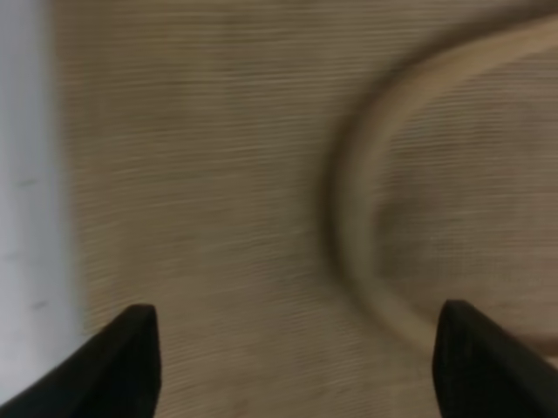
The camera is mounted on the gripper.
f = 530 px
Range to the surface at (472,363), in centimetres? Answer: about 10.3 cm
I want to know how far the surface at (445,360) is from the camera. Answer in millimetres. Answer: about 117 mm
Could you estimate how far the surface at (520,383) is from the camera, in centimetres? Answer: about 8.7 cm
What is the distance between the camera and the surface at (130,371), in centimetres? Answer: about 10.3 cm
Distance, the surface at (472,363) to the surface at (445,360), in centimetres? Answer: about 1.5 cm
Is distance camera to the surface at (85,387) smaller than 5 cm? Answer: no
